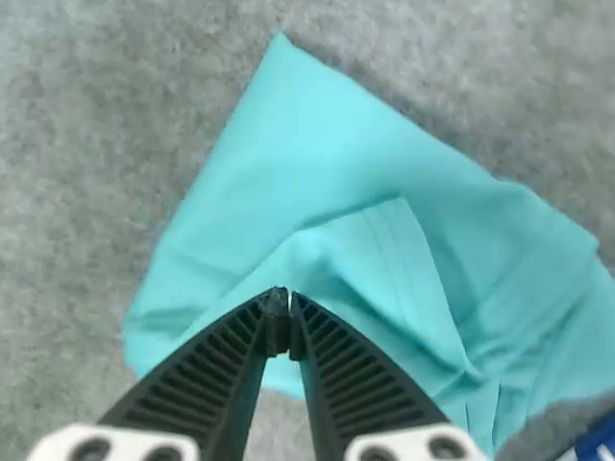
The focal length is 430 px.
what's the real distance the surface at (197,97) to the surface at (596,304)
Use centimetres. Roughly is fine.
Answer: 18
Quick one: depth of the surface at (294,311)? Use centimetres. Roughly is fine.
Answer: 12
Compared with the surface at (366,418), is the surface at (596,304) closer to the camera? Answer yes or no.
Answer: no
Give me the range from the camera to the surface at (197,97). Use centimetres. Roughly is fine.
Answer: 18
